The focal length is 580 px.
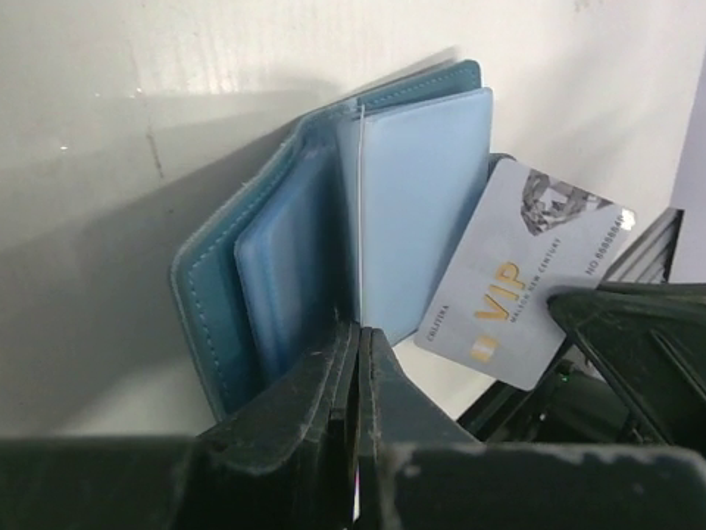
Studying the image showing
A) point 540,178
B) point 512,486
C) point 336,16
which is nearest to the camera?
point 512,486

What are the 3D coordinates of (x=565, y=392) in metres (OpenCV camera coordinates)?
(0.146, 0.088, 0.388)

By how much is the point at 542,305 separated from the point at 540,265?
0.056ft

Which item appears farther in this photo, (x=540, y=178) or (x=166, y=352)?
(x=540, y=178)

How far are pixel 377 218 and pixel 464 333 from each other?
76mm

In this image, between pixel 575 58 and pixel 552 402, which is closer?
pixel 575 58

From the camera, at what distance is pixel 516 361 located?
228mm

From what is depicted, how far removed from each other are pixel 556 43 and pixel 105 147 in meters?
0.225

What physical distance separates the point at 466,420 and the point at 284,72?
244mm

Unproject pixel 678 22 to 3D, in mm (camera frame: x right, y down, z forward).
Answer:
(236, -175, 405)

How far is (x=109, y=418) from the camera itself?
150mm

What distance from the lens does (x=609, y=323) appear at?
0.212 metres

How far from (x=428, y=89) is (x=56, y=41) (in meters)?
0.111

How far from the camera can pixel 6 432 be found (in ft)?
0.430

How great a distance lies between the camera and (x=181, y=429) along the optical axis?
169mm

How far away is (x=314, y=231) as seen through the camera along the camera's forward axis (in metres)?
0.142

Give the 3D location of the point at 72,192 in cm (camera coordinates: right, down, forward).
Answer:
(-6.0, -1.6, 12.6)

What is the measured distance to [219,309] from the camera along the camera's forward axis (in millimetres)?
128

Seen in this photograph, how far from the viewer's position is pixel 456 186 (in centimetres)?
19.6

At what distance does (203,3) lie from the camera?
0.443 ft

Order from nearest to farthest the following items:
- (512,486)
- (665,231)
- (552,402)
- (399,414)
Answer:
1. (512,486)
2. (399,414)
3. (552,402)
4. (665,231)

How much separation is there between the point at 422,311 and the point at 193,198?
0.104m

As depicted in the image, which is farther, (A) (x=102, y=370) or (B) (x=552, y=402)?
(B) (x=552, y=402)
